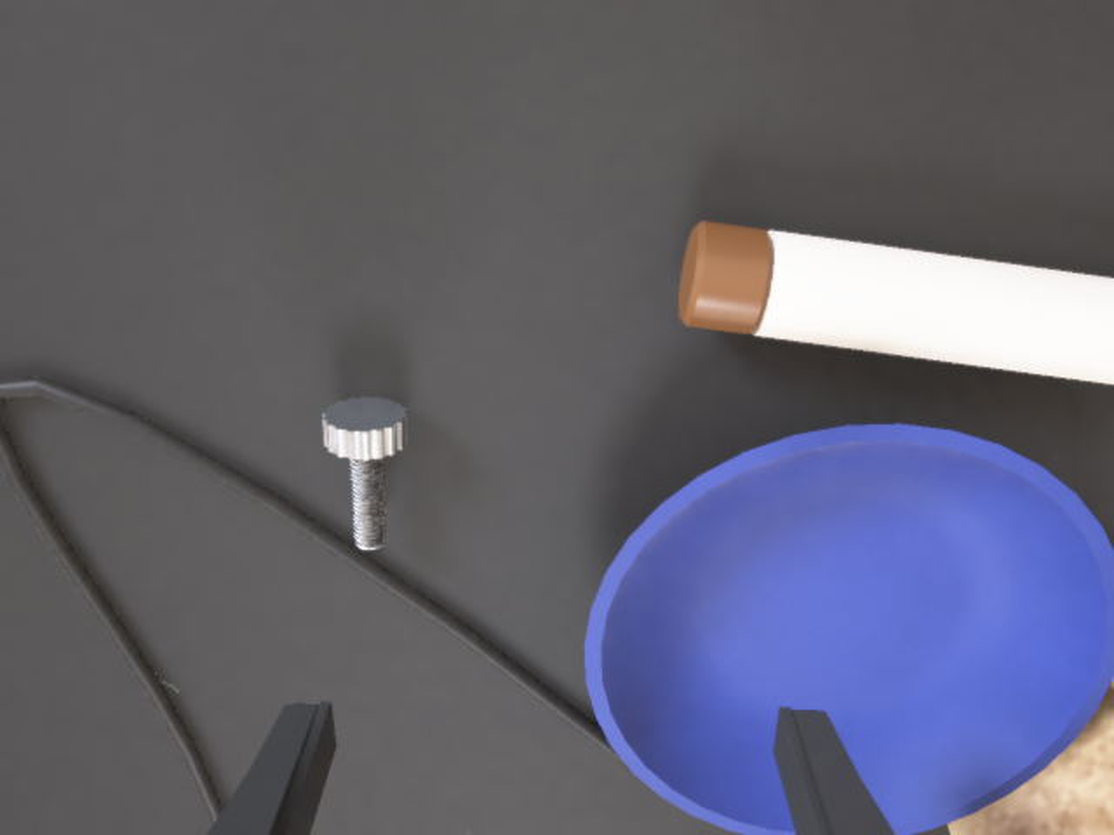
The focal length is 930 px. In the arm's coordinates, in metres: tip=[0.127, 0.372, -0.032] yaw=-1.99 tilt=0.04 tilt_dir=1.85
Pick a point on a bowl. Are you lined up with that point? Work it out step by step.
Bowl: at (855, 621)
Spot straight below the gripper: (563, 549)
Offset right in the image ≈ 0.058 m
Offset up in the image ≈ -0.012 m
Image right, in the arm's axes = (cos(yaw), sin(yaw)) = (cos(-1.99), sin(-1.99)) = (-0.407, -0.913)
Image up, in the arm's axes = (-sin(yaw), cos(yaw)) = (0.913, -0.407)
Move = offset right × image right + offset up × image up = 0.058 × (-0.407, -0.913) + (-0.012) × (0.913, -0.407) = (-0.035, -0.048) m
Target = tip + move = (0.127, 0.372) + (-0.035, -0.048) = (0.092, 0.324) m
Length of the move = √((-0.035)² + (-0.048)²) = 0.059 m
Lined up (within 0.02 m)? 0.059 ≥ 0.02, so no
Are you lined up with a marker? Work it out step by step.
Marker: at (899, 301)
Spot straight below the gripper: (563, 549)
Offset right in the image ≈ 0.051 m
Offset up in the image ≈ 0.058 m
Image right, in the arm's axes = (cos(yaw), sin(yaw)) = (cos(-1.99), sin(-1.99)) = (-0.407, -0.913)
Image up, in the arm's axes = (-sin(yaw), cos(yaw)) = (0.913, -0.407)
Move = offset right × image right + offset up × image up = 0.051 × (-0.407, -0.913) + 0.058 × (0.913, -0.407) = (0.032, -0.070) m
Target = tip + move = (0.127, 0.372) + (0.032, -0.070) = (0.159, 0.302) m
Length of the move = √(0.032² + (-0.070)²) = 0.077 m
Lined up (within 0.02 m)? 0.077 ≥ 0.02, so no
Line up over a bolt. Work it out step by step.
Bolt: at (366, 444)
Spot straight below the gripper: (563, 549)
Offset right in the image ≈ -0.033 m
Offset up in the image ≈ 0.030 m
Image right, in the arm's axes = (cos(yaw), sin(yaw)) = (cos(-1.99), sin(-1.99)) = (-0.407, -0.913)
Image up, in the arm's axes = (-sin(yaw), cos(yaw)) = (0.913, -0.407)
Move = offset right × image right + offset up × image up = -0.033 × (-0.407, -0.913) + 0.030 × (0.913, -0.407) = (0.041, 0.018) m
Target = tip + move = (0.127, 0.372) + (0.041, 0.018) = (0.168, 0.390) m
Length of the move = √(0.041² + 0.018²) = 0.045 m
Lined up to begin with (within 0.02 m)? 0.045 ≥ 0.02, so no
